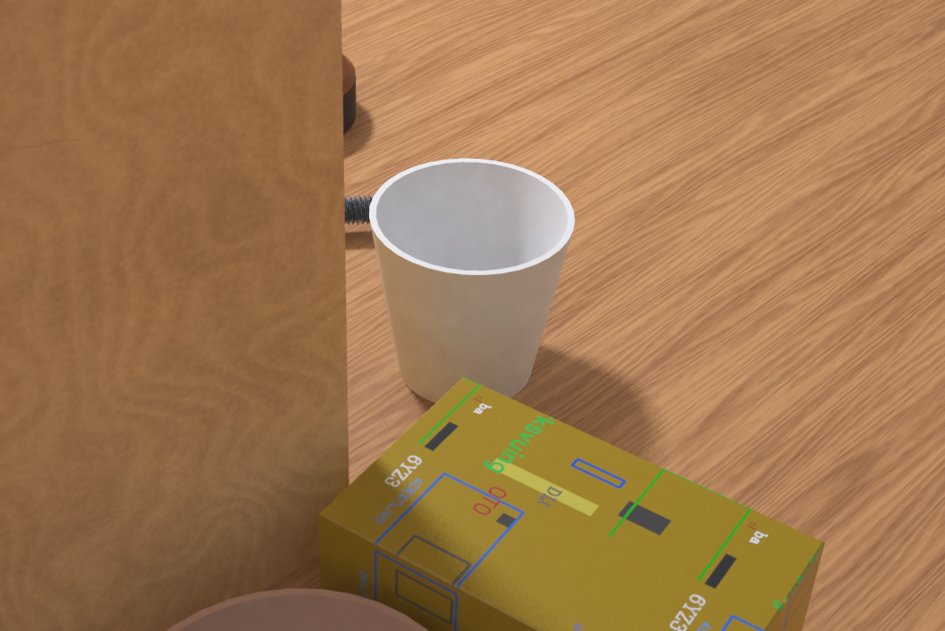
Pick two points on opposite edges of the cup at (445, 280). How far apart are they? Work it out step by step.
True size ≈ 7.8 cm
Opposite edges: (383, 284), (559, 273)
Apparent size = √((559 - 383)² + (284 - 273)²) = 176 px
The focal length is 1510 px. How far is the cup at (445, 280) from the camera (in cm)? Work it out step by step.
Depth = focal length · true size / apparent size = 1510 · 7.8 / 176 = 66.9 cm
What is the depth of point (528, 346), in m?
0.679
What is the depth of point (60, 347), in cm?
46.9
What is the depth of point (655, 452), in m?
0.672
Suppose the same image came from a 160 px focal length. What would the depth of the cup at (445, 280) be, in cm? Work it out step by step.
Depth = focal length · true size / apparent size = 160 · 7.8 / 176 = 7.1 cm
